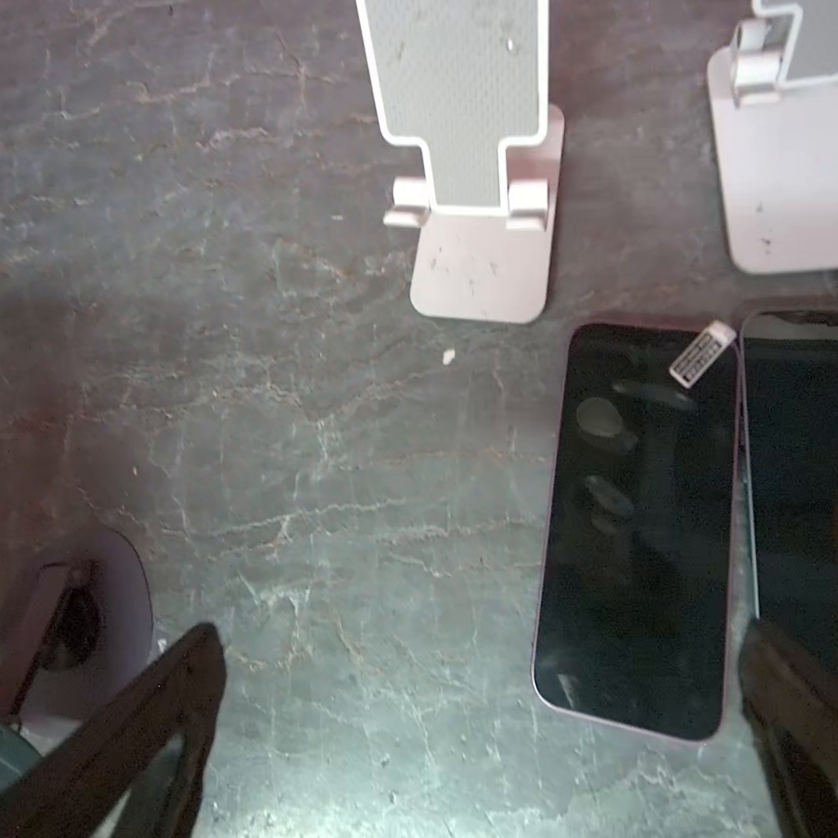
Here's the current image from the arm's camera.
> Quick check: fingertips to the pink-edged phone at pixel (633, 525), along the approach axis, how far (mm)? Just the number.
99
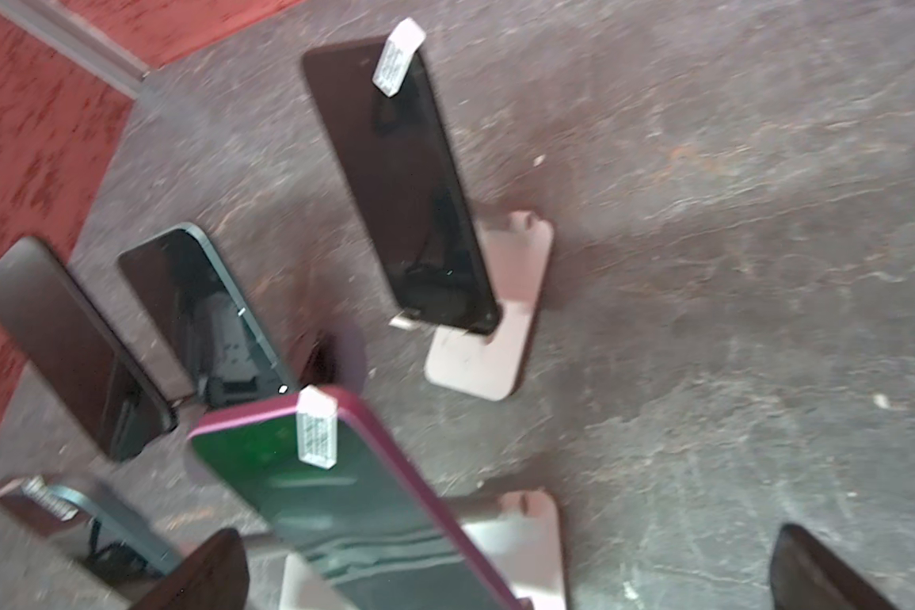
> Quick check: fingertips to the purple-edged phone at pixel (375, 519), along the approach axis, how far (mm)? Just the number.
62
